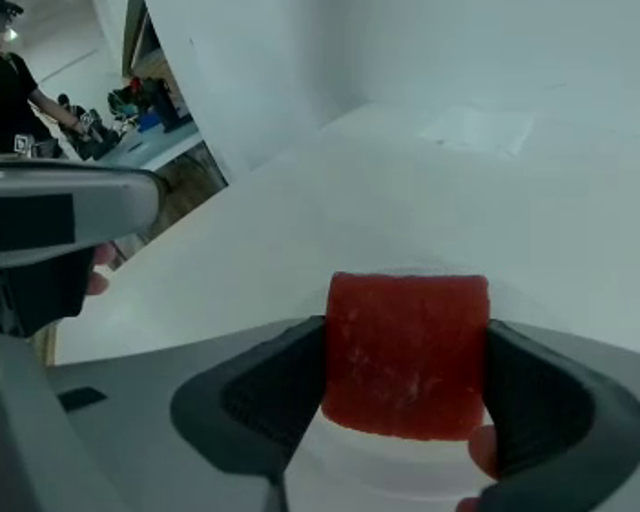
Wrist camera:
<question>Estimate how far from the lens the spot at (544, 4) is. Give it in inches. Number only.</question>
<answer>5.4</answer>
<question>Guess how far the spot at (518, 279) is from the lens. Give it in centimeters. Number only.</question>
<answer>15.8</answer>
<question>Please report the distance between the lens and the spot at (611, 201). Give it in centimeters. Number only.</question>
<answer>14.0</answer>
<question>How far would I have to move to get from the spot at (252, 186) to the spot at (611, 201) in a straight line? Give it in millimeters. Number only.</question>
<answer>413</answer>
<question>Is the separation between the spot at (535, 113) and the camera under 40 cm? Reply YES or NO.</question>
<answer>YES</answer>
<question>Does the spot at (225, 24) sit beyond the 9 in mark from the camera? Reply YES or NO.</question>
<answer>YES</answer>
